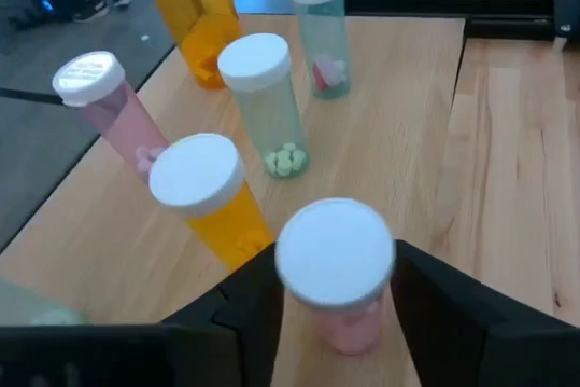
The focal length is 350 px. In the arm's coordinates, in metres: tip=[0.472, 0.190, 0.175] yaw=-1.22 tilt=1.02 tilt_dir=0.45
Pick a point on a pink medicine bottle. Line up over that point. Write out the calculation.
Pink medicine bottle: at (338, 270)
Where the gripper would land: (335, 257)
Gap right in the image ≈ 0.002 m
Gap up in the image ≈ -0.016 m
Image right, in the arm's axes = (cos(yaw), sin(yaw)) = (cos(-1.22), sin(-1.22)) = (0.344, -0.939)
Image up, in the arm's axes = (-sin(yaw), cos(yaw)) = (0.939, 0.344)
Move = gap right · image right + gap up · image up = 0.002 · (0.344, -0.939) + (-0.016) · (0.939, 0.344) = (-0.014, -0.007) m
Goal = tip + move = (0.472, 0.190) + (-0.014, -0.007) = (0.458, 0.183) m
Distance to move = √((-0.014)² + (-0.007)²) = 0.016 m
Lined up to begin with (within 0.02 m)? 0.016 < 0.02, so yes
